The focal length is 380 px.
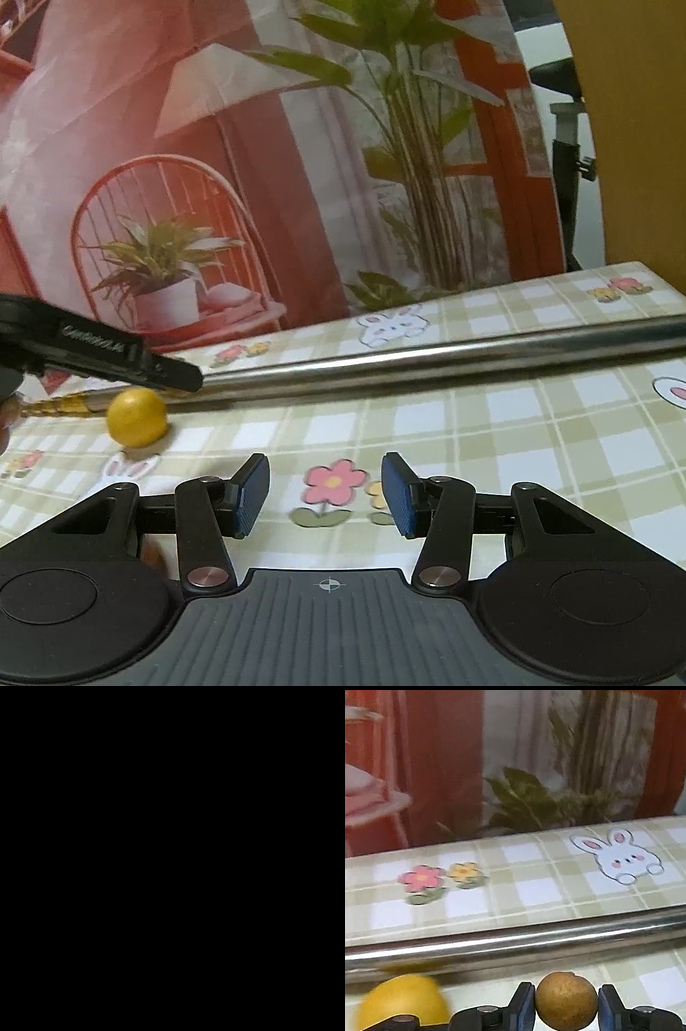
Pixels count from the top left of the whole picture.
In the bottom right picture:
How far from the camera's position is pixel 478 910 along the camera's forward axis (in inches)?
12.05

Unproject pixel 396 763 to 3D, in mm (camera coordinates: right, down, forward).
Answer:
(-171, -139, 512)

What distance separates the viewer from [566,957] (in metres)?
0.264

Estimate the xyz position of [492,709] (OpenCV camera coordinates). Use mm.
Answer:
(-37, -212, 503)

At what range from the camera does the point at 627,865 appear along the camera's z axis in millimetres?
358

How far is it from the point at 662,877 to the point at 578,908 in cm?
9.9

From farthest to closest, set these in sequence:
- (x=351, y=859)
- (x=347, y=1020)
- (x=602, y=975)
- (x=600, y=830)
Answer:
(x=600, y=830) → (x=351, y=859) → (x=602, y=975) → (x=347, y=1020)

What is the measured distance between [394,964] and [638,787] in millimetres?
535

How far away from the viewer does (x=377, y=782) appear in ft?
1.698

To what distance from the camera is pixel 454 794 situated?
0.570m

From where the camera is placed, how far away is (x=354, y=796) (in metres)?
0.515

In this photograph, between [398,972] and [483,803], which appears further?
[483,803]

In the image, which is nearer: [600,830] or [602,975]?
[602,975]

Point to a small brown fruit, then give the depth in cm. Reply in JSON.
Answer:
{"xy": [567, 1002], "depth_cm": 12.7}

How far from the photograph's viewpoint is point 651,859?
1.205 feet

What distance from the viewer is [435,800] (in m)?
0.567

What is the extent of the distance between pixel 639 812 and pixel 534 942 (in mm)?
493

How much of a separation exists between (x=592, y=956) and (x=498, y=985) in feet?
0.238
